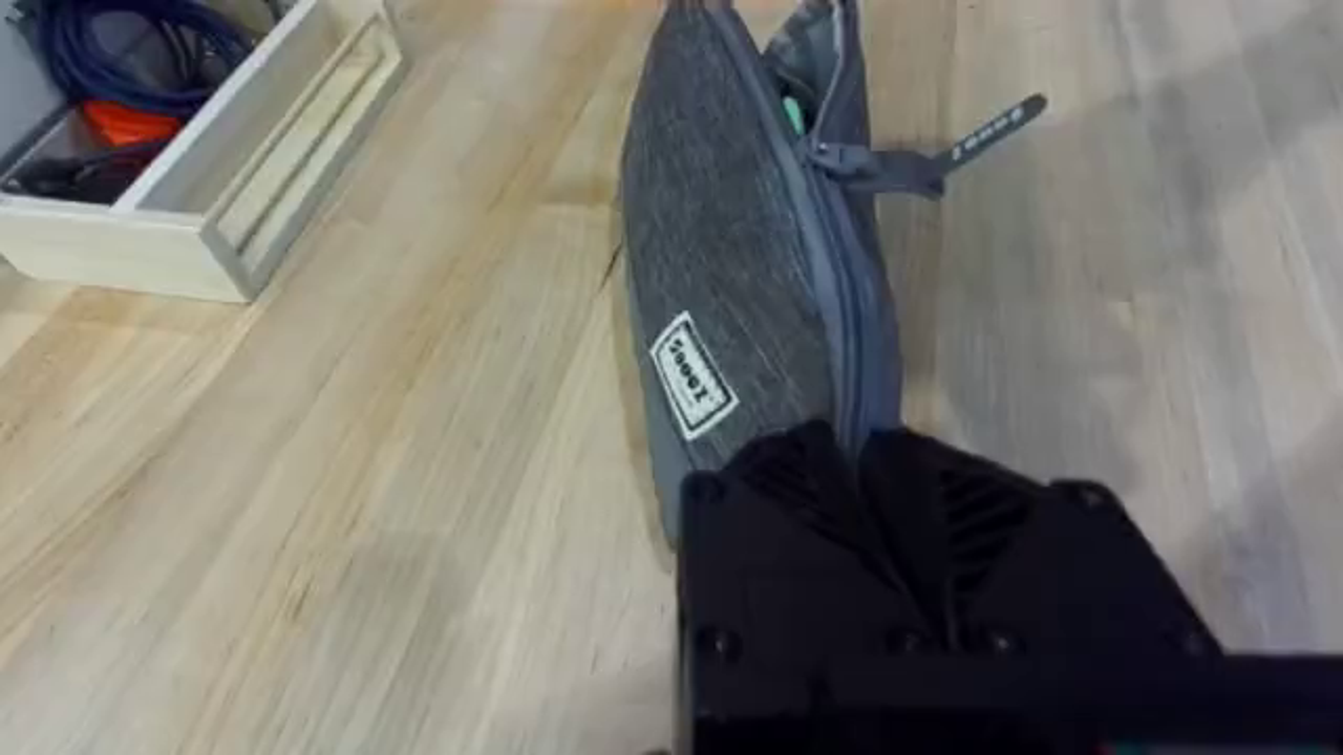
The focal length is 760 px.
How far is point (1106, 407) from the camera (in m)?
0.275
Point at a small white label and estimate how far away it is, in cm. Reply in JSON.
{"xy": [701, 397], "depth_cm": 22.9}
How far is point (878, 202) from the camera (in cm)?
34.5
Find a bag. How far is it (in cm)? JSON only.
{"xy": [752, 168], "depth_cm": 23.4}
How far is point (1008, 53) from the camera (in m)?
0.408
